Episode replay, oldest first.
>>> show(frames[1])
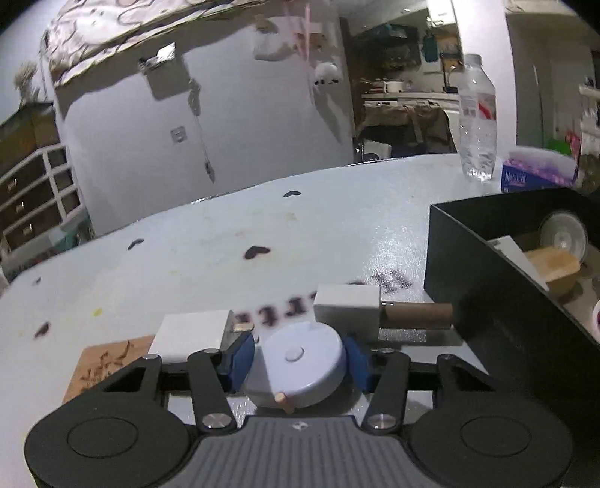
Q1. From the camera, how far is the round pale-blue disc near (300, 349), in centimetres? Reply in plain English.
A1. Estimated at 13.1 cm.

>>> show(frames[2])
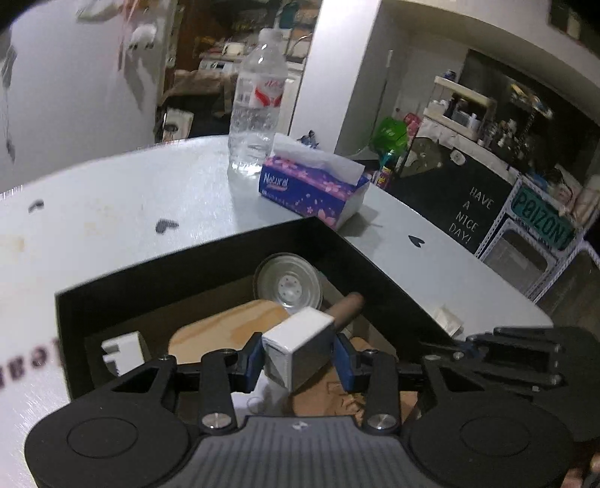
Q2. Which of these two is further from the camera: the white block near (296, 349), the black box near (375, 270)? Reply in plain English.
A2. The farther one is the black box.

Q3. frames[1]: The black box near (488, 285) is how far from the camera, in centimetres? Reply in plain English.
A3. Approximately 12.0 cm.

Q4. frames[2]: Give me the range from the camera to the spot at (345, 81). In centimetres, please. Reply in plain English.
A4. It's 130.9 cm away.

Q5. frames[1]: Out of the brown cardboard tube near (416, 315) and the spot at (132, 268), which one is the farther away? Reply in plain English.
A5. That would be the spot at (132, 268).

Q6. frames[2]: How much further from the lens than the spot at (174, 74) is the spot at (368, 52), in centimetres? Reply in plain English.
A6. Roughly 44.3 cm.

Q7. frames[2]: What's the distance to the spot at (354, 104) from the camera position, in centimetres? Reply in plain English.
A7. It's about 137.8 cm away.

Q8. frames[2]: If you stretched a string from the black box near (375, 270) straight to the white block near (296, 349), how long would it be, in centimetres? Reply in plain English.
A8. approx 9.3 cm

